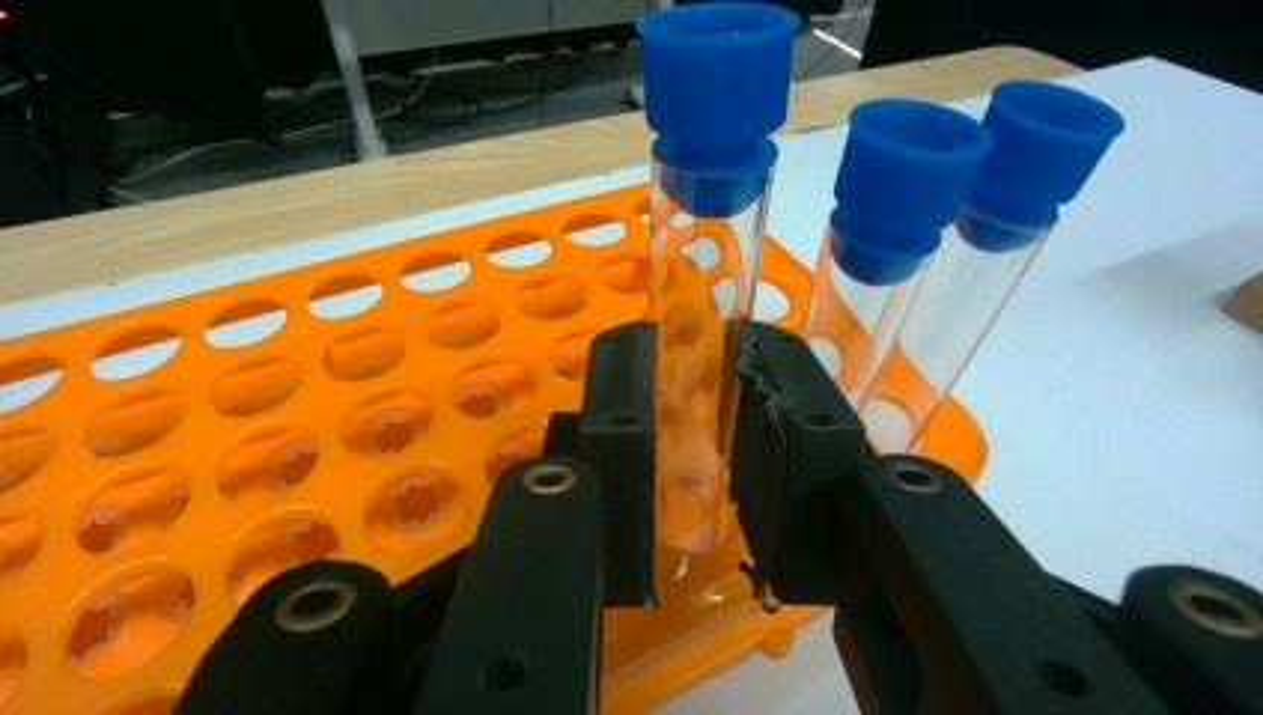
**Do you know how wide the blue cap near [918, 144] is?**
About 0.6 inches

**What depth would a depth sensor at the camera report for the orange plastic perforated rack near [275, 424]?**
About 5.1 inches

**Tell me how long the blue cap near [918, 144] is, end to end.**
About 0.9 inches

